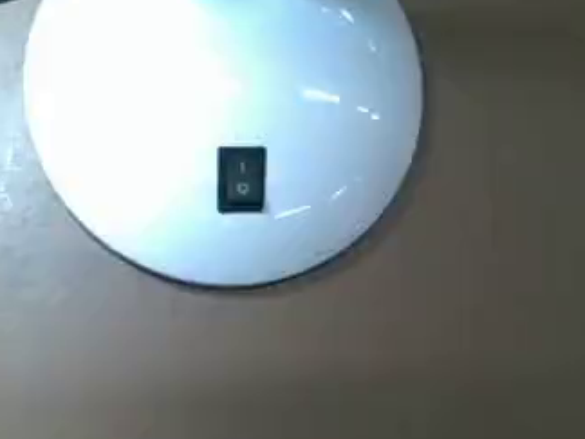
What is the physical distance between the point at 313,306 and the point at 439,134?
3.18 inches

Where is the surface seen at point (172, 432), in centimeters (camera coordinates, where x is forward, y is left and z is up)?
(23.6, 4.2, -7.4)

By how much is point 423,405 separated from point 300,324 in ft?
0.18

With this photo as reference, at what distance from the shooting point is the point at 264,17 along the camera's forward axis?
0.24 metres

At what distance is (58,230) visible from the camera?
0.777ft

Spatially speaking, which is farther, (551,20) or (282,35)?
(551,20)

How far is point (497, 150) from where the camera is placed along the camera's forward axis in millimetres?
275

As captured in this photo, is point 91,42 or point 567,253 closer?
point 91,42

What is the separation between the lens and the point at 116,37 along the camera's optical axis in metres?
0.24

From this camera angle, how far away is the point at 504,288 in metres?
0.27

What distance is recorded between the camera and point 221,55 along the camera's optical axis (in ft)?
0.78

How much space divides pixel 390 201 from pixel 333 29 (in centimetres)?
6.3

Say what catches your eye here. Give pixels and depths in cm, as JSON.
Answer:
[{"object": "switch", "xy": [241, 179], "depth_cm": 22.1}]

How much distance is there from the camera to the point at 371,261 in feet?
0.85

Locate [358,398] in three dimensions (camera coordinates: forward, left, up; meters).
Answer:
(0.251, -0.024, -0.065)

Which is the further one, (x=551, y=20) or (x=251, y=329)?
(x=551, y=20)

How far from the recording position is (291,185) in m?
0.24

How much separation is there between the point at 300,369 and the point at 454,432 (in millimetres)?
62
